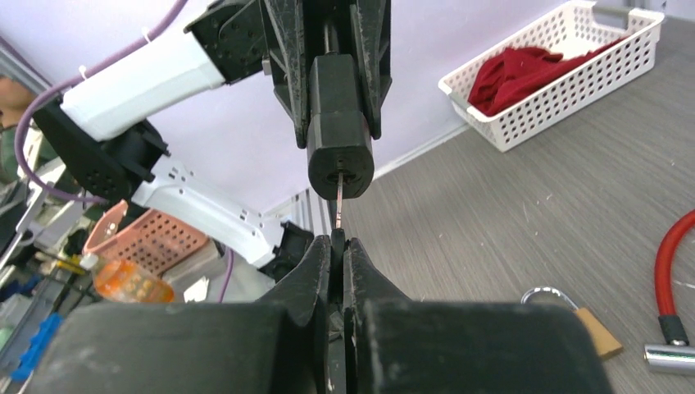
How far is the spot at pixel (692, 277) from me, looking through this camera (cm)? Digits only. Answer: 36.6
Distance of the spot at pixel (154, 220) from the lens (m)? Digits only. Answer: 0.846
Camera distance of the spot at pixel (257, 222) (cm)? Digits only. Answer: 50.5
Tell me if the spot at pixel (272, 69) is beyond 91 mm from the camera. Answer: yes
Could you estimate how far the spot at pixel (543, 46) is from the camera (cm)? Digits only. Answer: 71.1
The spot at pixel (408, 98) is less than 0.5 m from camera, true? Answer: no
